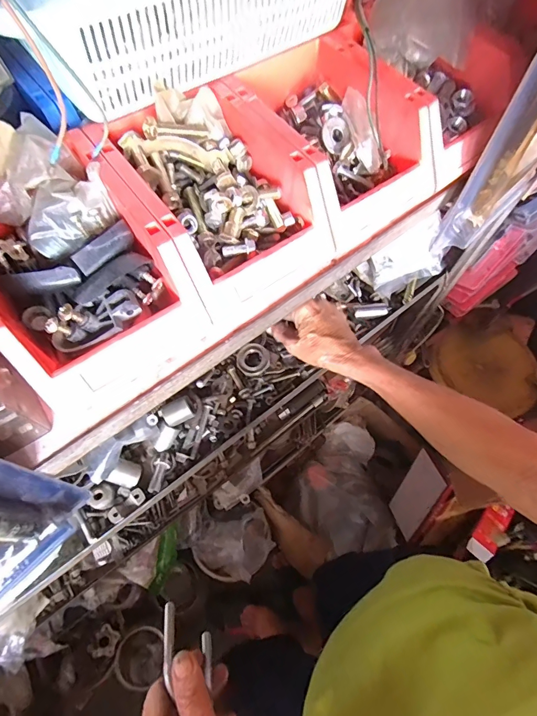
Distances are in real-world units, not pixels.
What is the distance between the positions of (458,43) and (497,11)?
7.2 cm

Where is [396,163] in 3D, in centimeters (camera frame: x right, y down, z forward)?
(10.4, -15.9, 31.8)

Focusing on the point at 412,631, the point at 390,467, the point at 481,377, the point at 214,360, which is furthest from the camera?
the point at 390,467

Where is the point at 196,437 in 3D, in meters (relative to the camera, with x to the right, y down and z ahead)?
(-0.094, 0.104, 0.509)

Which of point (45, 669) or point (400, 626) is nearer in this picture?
point (400, 626)

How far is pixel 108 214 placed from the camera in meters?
0.25

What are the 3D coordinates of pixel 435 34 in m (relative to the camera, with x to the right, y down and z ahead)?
(0.132, -0.257, 0.310)

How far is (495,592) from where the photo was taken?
1.207 feet

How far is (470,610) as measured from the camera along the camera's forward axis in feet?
1.16

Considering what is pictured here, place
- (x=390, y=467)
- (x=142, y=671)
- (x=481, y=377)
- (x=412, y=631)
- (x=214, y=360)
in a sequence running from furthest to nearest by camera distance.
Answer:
(x=390, y=467) → (x=481, y=377) → (x=142, y=671) → (x=412, y=631) → (x=214, y=360)

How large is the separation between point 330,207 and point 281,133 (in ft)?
0.19

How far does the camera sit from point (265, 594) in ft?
3.47

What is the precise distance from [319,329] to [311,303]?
3.5 cm

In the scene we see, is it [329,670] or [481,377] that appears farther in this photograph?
[481,377]

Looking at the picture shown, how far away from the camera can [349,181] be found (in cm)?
31.5

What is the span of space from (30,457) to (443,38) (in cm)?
43.5

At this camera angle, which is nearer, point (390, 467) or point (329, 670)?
point (329, 670)

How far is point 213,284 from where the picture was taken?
246mm

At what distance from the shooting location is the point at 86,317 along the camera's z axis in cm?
23.0

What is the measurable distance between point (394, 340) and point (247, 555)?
59.8 centimetres

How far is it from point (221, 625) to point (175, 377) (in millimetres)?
1011

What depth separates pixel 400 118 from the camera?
0.977 feet

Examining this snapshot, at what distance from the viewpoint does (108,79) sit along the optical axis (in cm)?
23.7
